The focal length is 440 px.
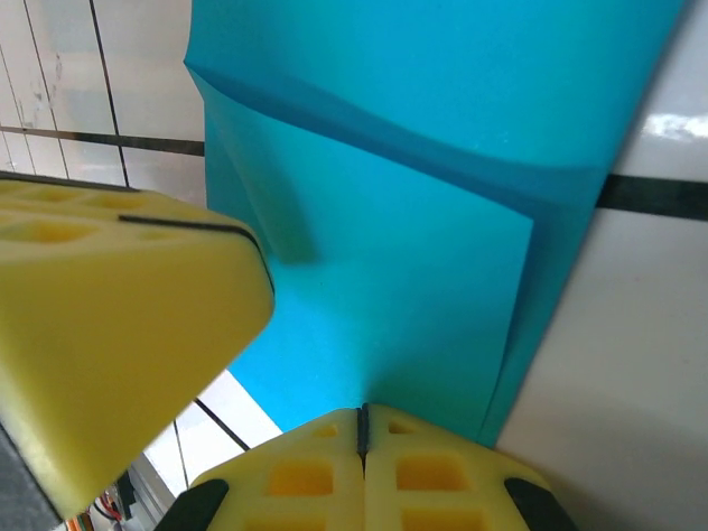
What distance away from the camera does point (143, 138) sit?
0.490 feet

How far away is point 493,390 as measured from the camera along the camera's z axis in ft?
0.22

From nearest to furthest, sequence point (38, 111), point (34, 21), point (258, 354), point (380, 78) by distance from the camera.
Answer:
point (380, 78), point (258, 354), point (34, 21), point (38, 111)

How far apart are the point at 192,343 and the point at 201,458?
0.16m

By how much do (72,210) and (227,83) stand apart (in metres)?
0.04

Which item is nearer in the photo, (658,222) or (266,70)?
(658,222)

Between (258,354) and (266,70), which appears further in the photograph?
(258,354)

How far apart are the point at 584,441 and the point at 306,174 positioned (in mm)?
63

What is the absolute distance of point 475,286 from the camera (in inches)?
2.54

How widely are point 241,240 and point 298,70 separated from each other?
0.03 m

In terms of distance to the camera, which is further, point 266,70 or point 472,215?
point 266,70

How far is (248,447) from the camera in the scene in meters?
0.15

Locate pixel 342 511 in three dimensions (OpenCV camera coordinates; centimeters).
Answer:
(-0.2, 3.1, 5.6)

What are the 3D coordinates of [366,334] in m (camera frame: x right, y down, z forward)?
(0.002, 0.013, 0.085)

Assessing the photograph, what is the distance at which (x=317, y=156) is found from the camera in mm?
80

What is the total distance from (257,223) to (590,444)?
7.8 centimetres

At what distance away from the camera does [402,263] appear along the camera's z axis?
0.07 m

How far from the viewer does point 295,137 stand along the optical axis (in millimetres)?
83

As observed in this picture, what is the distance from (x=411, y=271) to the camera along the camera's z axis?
0.07 meters

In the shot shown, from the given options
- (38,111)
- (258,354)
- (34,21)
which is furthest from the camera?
(38,111)

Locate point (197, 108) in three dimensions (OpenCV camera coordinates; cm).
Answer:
(-4.1, -4.2, 11.7)

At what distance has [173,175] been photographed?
0.458 feet
